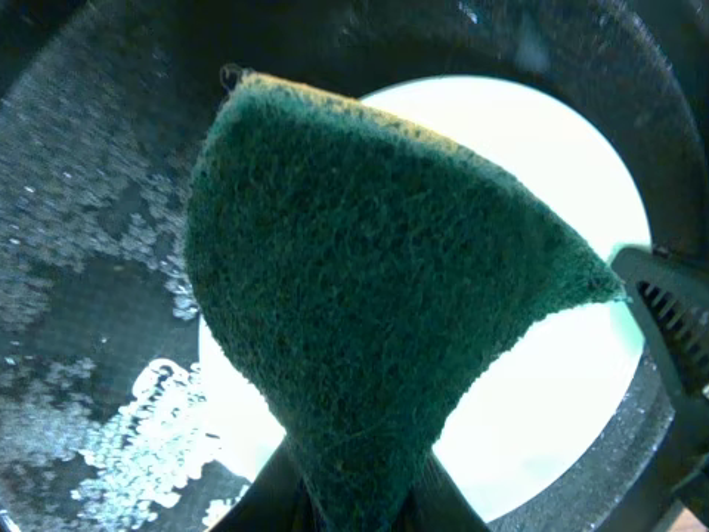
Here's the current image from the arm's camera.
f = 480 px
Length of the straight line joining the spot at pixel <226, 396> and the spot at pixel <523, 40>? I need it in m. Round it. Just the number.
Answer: 0.18
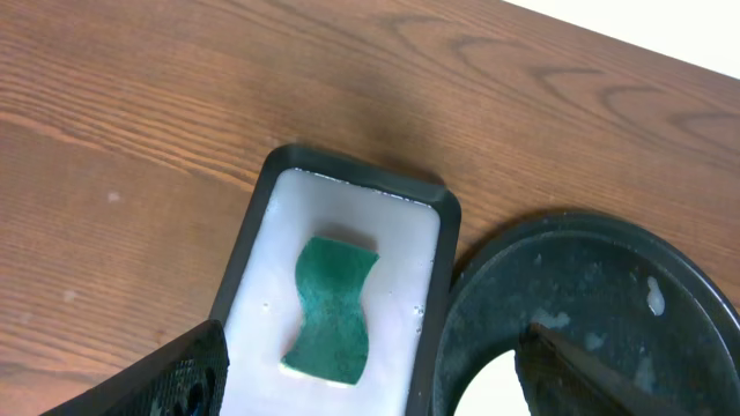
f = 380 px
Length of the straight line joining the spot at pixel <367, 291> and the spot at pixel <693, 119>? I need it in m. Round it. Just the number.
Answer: 0.48
